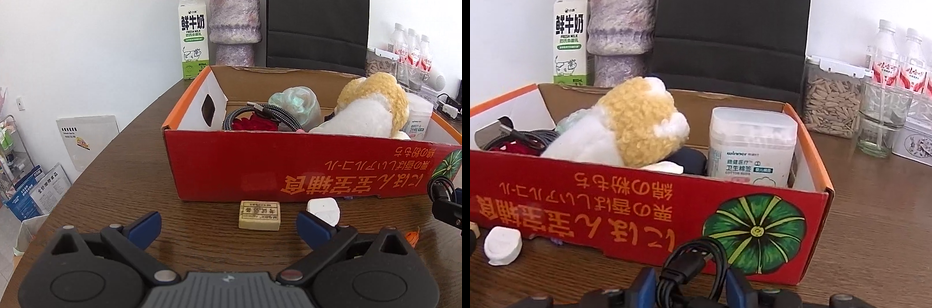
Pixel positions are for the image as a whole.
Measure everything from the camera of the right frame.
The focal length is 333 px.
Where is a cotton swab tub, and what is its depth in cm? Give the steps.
Location: (751, 142)
Endpoints: (709, 143), (794, 150)
Span in the image = √((794 − 709)² + (150 − 143)²) = 85 px
Physical span ≈ 6.4 cm
Distance = focal length × physical span / span in the image = 333 × 6.4 / 85 = 25.1 cm
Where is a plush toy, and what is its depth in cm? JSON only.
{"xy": [637, 129], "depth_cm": 20.4}
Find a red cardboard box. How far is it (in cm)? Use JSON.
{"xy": [619, 204], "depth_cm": 19.1}
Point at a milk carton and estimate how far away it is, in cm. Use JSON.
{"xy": [570, 44], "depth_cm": 57.0}
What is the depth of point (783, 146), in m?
0.237
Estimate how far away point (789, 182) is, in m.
0.258
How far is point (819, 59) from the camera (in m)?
0.470
